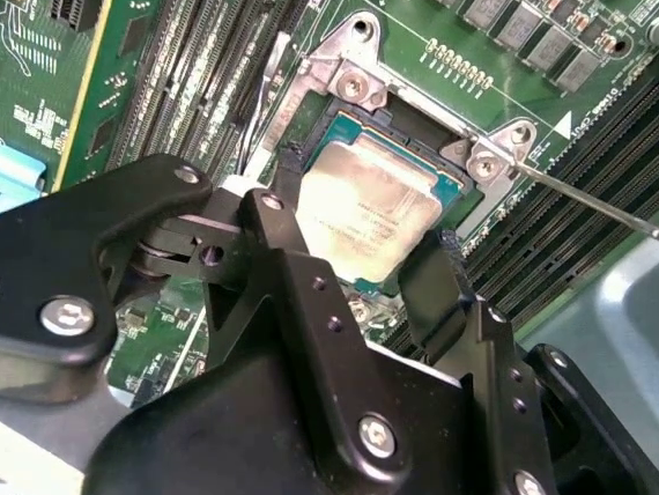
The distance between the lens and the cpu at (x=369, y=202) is 143 mm.
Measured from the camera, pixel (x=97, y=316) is 62 mm away.
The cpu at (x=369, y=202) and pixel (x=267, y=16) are 60 mm apart.
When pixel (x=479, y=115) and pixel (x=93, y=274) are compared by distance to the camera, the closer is pixel (x=93, y=274).
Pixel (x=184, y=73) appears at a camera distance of 127 mm.
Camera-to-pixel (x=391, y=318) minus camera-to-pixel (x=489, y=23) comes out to 64 mm.
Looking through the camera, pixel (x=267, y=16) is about 119 mm away.
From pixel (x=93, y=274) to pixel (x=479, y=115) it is 111 mm.
